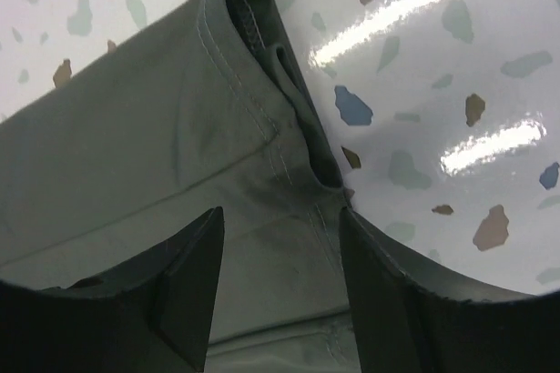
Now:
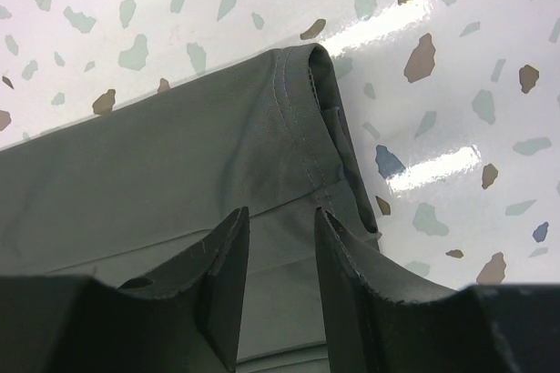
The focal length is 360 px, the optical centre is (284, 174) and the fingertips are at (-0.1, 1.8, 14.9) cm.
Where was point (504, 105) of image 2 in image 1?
[483, 16]
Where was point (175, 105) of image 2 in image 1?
[117, 68]
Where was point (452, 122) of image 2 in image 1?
[419, 46]
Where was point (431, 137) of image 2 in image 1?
[396, 69]
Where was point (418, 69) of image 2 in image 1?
out of view
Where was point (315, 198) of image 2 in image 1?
[268, 153]
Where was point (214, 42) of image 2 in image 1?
out of view
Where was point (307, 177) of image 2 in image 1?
[257, 130]
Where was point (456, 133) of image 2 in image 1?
[426, 60]
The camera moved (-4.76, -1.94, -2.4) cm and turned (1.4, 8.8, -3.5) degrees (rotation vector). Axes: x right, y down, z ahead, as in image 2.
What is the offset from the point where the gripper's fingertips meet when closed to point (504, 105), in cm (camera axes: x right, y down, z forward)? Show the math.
Match in image 1: (483, 16)
Lens distortion: small
Corrected for the turn = (483, 16) rotated by (-1.4, -8.8, 3.5) degrees = (423, 47)
Shift in x = 423 - 504 = -81 px
Pixels from centre = 423 - 284 = 139 px
Depth = (focal length × move right - pixels from centre × move ahead) / shift = (360 × (-4.76) - 139 × (-2.4)) / (-81) = (-1713.6 - (-333.6)) / (-81) = -1380 / (-81) = 17.0 cm
Right of the camera = (x - centre x) × depth / focal length = (504 - 284) × 17.0 / 360 = 10.4 cm
Down from the camera = (y - centre y) × depth / focal length = (105 - 174) × 17.0 / 360 = -3.3 cm
From the fingertips = (right, down, depth) - fingertips = (10.4, -3.3, 17.0) - (-0.1, 1.8, 14.9) = (10.5, -5.1, 2.1) cm
Would closing now pinch that exact spot? no
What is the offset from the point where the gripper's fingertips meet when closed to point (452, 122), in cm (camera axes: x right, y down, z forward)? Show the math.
Match in image 1: (419, 46)
Lens distortion: small
Corrected for the turn = (419, 46) rotated by (-1.4, -8.8, 3.5) degrees = (365, 68)
Shift in x = 365 - 452 = -87 px
Pixels from centre = 365 - 284 = 81 px
Depth = (focal length × move right - pixels from centre × move ahead) / shift = (360 × (-4.76) - 81 × (-2.4)) / (-87) = (-1713.6 - (-194.4)) / (-87) = -1519.2 / (-87) = 17.5 cm
Right of the camera = (x - centre x) × depth / focal length = (452 - 284) × 17.5 / 360 = 8.2 cm
Down from the camera = (y - centre y) × depth / focal length = (122 - 174) × 17.5 / 360 = -2.5 cm
From the fingertips = (right, down, depth) - fingertips = (8.2, -2.5, 17.5) - (-0.1, 1.8, 14.9) = (8.3, -4.3, 2.6) cm
Would closing now pinch that exact spot? no
